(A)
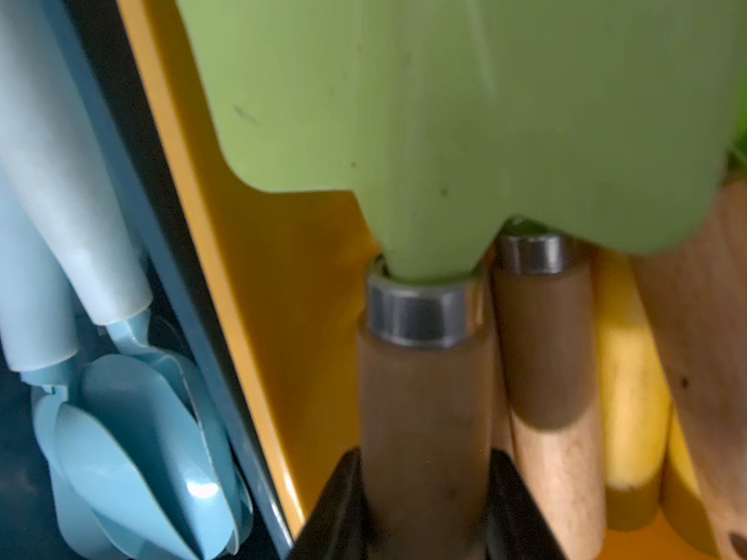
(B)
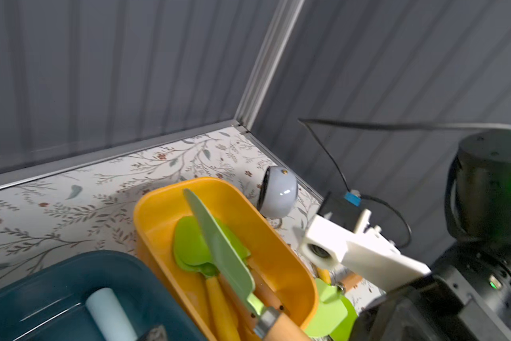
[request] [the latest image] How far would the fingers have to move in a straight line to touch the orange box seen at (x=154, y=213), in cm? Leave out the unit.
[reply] 31.9
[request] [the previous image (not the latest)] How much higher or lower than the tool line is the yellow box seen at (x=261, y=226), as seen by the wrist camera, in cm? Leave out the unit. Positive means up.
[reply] 4.7
